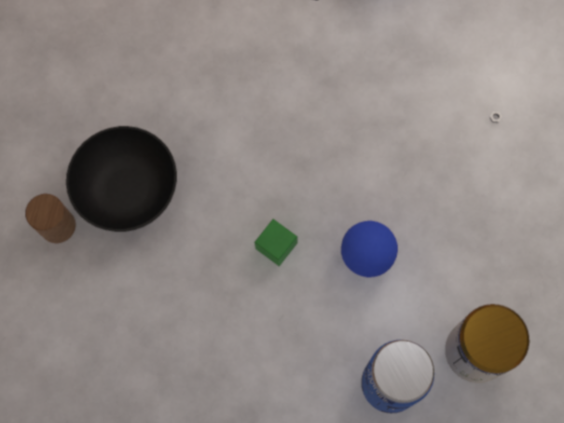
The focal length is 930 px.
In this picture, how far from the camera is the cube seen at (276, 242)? 1080 mm.
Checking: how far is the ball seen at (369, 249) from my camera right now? 1045 mm.
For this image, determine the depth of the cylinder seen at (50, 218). 1064 mm.
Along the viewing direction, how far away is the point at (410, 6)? 1201 mm.
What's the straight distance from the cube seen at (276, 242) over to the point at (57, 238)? 261 mm.
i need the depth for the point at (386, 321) 1088 mm.
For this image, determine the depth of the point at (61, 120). 1165 mm.
